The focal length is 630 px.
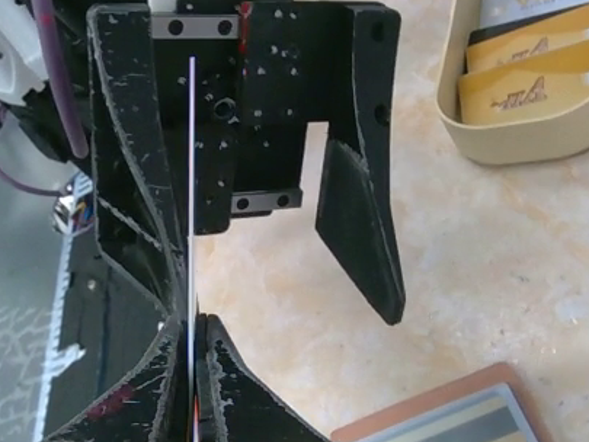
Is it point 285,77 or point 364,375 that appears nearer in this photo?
point 285,77

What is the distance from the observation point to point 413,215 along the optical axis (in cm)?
42.5

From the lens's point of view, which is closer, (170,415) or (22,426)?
(170,415)

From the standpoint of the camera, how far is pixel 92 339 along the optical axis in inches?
19.76

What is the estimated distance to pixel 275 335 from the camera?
42.3 centimetres

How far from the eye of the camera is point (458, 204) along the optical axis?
414 millimetres

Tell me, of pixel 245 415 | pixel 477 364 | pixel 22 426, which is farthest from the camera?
pixel 22 426

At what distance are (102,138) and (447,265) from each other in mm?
235

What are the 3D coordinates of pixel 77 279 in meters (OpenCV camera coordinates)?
(-0.198, 0.054, 0.556)

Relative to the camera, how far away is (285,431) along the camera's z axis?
0.263 feet

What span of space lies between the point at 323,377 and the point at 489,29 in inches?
10.68

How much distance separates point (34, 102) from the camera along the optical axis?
0.479 meters

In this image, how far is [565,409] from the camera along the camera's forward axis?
1.037ft

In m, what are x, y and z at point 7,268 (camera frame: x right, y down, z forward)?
(-0.303, 0.050, 0.632)

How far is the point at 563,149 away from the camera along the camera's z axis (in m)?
0.389

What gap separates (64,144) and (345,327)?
0.288 meters

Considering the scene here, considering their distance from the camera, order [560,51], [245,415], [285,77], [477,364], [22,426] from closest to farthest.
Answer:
[245,415], [285,77], [477,364], [560,51], [22,426]

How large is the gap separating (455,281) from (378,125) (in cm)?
16.2

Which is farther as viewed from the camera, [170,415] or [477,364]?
[477,364]

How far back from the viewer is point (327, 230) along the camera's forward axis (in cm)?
27.7

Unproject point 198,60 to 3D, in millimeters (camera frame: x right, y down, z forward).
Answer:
(-39, -64, 250)

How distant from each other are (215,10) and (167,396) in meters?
0.187

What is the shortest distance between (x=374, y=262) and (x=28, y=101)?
0.355 meters
